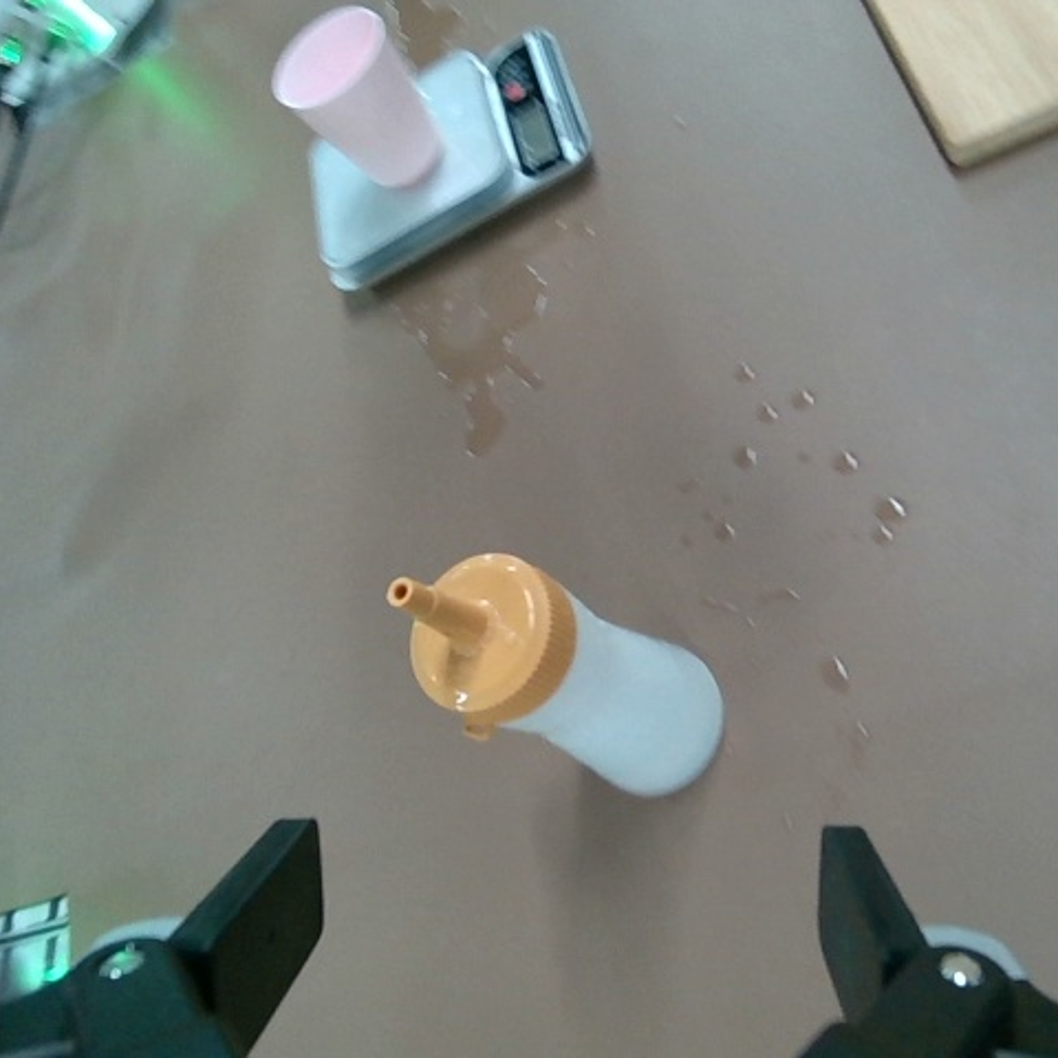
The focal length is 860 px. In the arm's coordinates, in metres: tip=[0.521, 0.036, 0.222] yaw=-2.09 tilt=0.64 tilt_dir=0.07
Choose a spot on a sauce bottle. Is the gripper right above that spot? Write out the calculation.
Sauce bottle: at (574, 682)
Going straight down, the gripper lands at: (815, 865)
Offset right in the picture ≈ -0.046 m
Offset up in the picture ≈ 0.056 m
Picture right, in the arm's axes = (cos(yaw), sin(yaw)) = (cos(-2.09), sin(-2.09)) = (-0.496, -0.868)
Picture up, in the arm's axes = (-sin(yaw), cos(yaw)) = (0.868, -0.496)
Move = offset right · picture right + offset up · picture up = -0.046 · (-0.496, -0.868) + 0.056 · (0.868, -0.496) = (0.071, 0.012) m
Goal = tip + move = (0.521, 0.036) + (0.071, 0.012) = (0.592, 0.048) m
Distance to move = √(0.071² + 0.012²) = 0.072 m
Lined up (within 0.02 m)? 0.072 ≥ 0.02, so no
